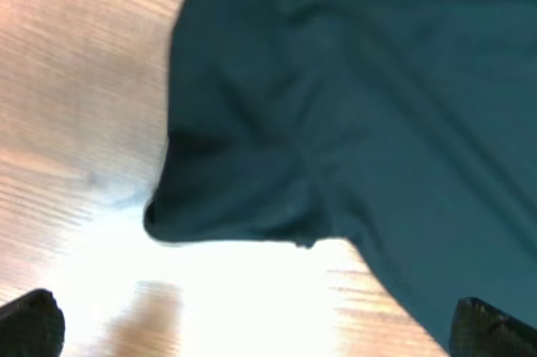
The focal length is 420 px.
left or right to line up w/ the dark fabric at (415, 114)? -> Right.
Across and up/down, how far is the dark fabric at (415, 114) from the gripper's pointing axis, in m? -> Right 0.119 meters, down 0.029 meters.
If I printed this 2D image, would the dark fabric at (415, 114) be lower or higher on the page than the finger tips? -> Higher.
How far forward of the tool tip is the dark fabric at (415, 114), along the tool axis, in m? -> 0.225 meters.
